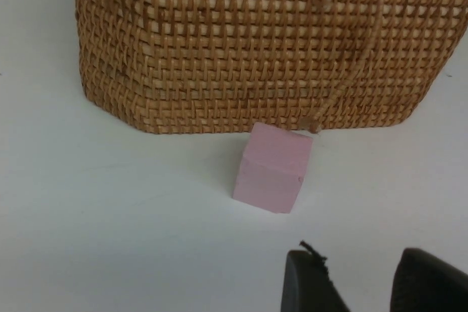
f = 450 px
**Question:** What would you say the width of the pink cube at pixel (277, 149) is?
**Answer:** about 3 cm

